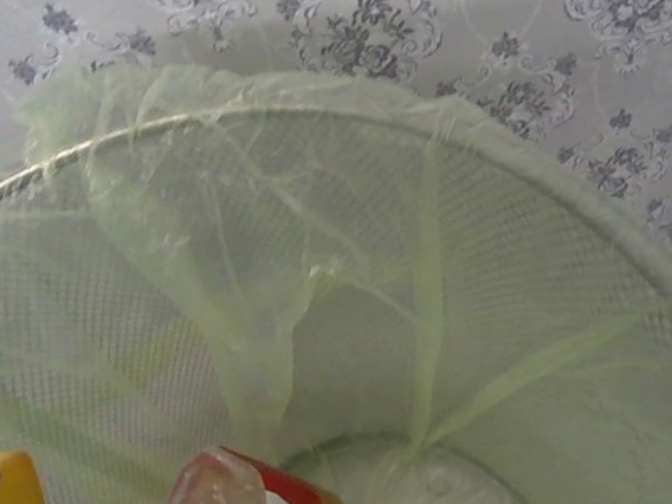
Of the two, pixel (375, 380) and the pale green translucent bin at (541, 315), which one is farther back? pixel (375, 380)
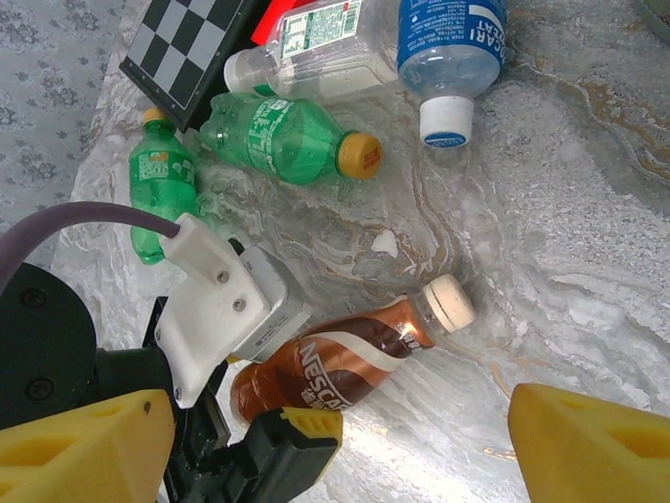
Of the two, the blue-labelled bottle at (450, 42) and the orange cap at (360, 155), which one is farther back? orange cap
